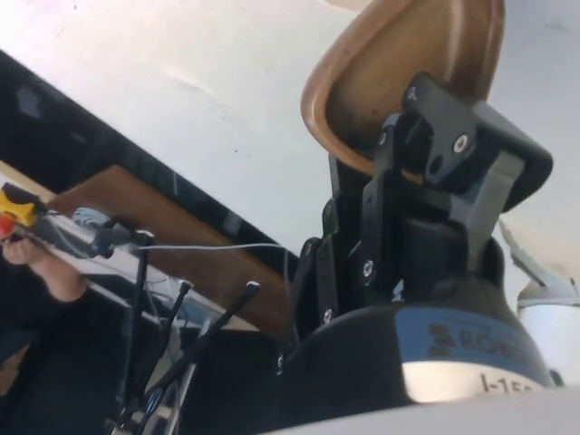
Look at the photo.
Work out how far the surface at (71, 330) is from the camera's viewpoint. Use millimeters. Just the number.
3318
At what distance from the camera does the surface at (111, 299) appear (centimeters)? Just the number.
198.3
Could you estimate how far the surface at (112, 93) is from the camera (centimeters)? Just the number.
67.4
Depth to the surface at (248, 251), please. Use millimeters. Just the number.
1103
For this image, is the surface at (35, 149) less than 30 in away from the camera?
no
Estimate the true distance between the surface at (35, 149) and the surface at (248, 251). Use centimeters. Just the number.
62.3
